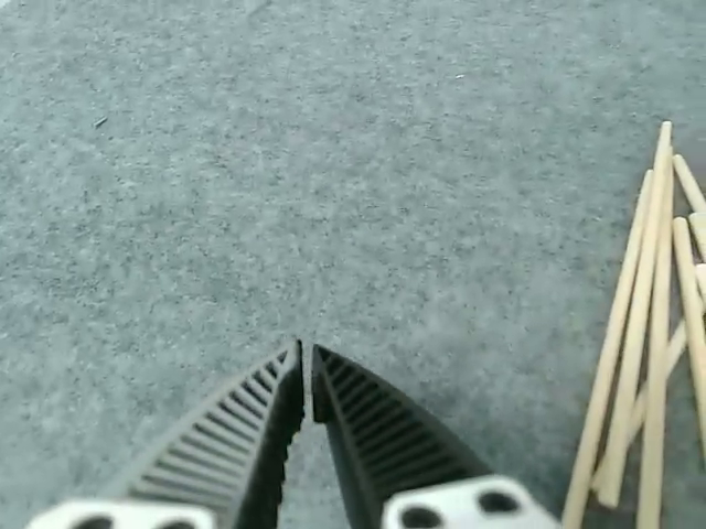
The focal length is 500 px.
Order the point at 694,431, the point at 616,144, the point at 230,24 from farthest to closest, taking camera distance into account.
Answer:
the point at 230,24 > the point at 616,144 > the point at 694,431

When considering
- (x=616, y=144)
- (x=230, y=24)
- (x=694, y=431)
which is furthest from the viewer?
(x=230, y=24)

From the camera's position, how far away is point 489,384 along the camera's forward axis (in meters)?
0.168

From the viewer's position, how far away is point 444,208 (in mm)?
204

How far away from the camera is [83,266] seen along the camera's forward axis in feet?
0.679

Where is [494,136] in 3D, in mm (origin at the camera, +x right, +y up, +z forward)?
(63, 58, 221)

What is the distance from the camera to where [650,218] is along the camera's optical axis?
0.614 feet

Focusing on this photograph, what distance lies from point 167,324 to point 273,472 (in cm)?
11.1

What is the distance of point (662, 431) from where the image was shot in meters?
0.151

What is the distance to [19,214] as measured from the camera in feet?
0.735

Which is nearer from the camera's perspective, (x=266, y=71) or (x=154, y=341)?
(x=154, y=341)

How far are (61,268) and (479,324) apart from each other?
0.558 feet

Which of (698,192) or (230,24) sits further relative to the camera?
(230,24)

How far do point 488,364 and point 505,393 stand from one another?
11 mm

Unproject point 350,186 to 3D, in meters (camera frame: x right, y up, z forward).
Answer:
(0.000, 0.035, 0.215)

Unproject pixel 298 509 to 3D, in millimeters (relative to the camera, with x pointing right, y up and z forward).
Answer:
(-16, -75, 154)

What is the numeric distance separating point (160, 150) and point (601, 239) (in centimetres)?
19.6

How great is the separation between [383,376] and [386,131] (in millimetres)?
116

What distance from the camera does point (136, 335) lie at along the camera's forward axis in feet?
0.619

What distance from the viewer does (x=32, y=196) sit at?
0.749 ft

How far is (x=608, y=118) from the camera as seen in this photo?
218mm

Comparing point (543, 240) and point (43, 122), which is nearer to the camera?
point (543, 240)

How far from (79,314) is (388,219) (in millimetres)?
128
